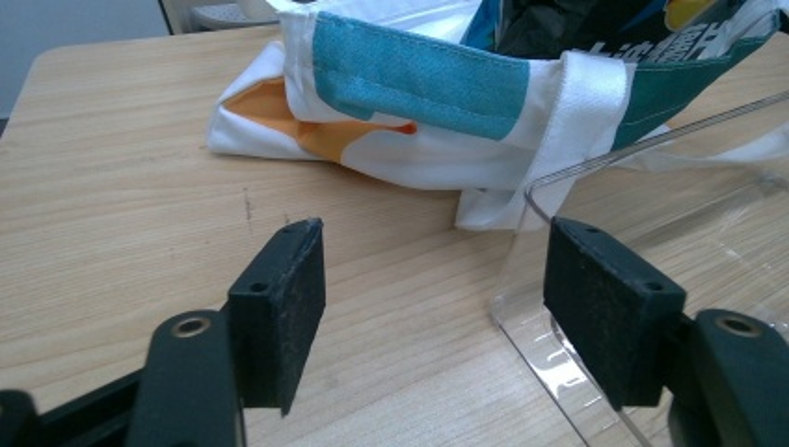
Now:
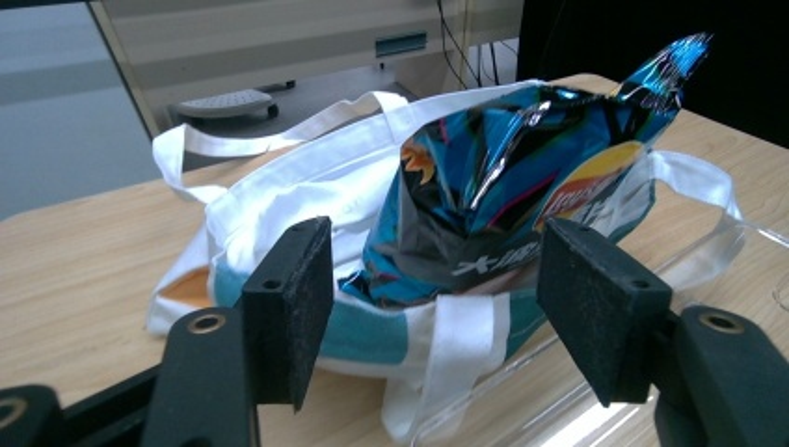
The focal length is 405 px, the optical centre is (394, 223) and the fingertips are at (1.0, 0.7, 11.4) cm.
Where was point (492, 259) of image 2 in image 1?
[605, 53]
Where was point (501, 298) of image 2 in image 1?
[629, 66]
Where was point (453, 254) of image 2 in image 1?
[569, 30]
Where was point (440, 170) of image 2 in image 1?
out of view
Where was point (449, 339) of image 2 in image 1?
[580, 85]
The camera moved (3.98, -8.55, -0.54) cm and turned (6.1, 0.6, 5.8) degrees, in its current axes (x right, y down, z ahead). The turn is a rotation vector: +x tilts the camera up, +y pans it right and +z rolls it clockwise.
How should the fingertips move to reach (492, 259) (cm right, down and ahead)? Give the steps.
Match in image 1: (605, 53)
Lens distortion: small
Corrected for the turn = (605, 53) rotated by (-6.1, -0.6, -5.8) degrees = (576, 83)
Parallax in y = 83 − 259 = -176 px
Pixels from centre = 83 − 223 = -140 px
Depth = (focal length × move down − pixels from centre × move ahead) ÷ parallax = (405 × (-8.55) − (-140) × (-0.54)) ÷ (-176) = (-3462.75 − 75.6) ÷ (-176) = -3538.35 ÷ (-176) = 20.1 cm
Right of the camera = (x − centre x) × depth ÷ focal length = (492 − 394) × 20.1 ÷ 405 = 4.9 cm
Down from the camera = (y − centre y) × depth ÷ focal length = (259 − 223) × 20.1 ÷ 405 = 1.8 cm
Offset = (right, down, depth) − fingertips = (4.9, 1.8, 20.1) − (1.0, 0.7, 11.4) = (3.9, 1.1, 8.7) cm
Between the fingers? no
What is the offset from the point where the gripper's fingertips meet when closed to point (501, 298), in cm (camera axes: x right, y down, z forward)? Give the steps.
Match in image 1: (629, 66)
Lens distortion: small
Corrected for the turn = (629, 66) rotated by (-6.1, -0.6, -5.8) degrees = (601, 93)
Parallax in y = 93 − 298 = -205 px
Pixels from centre = 93 − 223 = -130 px
Depth = (focal length × move down − pixels from centre × move ahead) ÷ parallax = (405 × (-8.55) − (-130) × (-0.54)) ÷ (-205) = (-3462.75 − 70.2) ÷ (-205) = -3532.95 ÷ (-205) = 17.2 cm
Right of the camera = (x − centre x) × depth ÷ focal length = (501 − 394) × 17.2 ÷ 405 = 4.5 cm
Down from the camera = (y − centre y) × depth ÷ focal length = (298 − 223) × 17.2 ÷ 405 = 3.2 cm
Offset = (right, down, depth) − fingertips = (4.5, 3.2, 17.2) − (1.0, 0.7, 11.4) = (3.5, 2.5, 5.8) cm
Between the fingers? no
